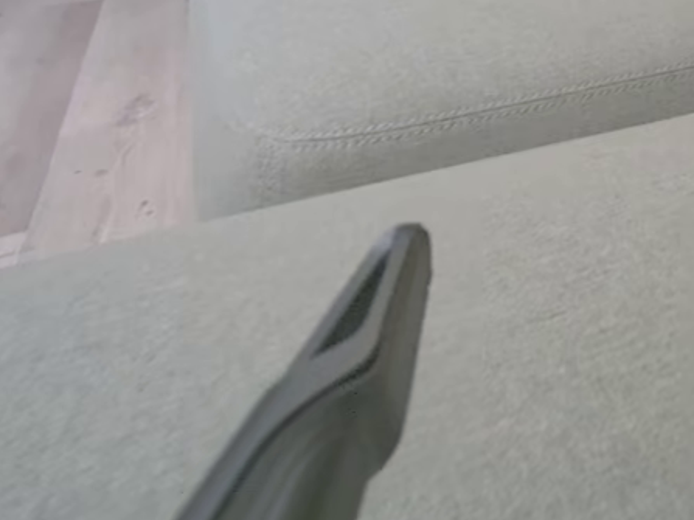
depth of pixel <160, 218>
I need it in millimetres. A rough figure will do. 1113
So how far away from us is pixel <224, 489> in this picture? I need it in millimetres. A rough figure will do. 73
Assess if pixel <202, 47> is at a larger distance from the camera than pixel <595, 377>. yep
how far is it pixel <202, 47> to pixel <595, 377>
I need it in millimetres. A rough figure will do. 584
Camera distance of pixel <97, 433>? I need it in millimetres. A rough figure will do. 225
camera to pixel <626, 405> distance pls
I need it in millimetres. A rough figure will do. 183
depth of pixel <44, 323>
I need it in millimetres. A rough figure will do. 283
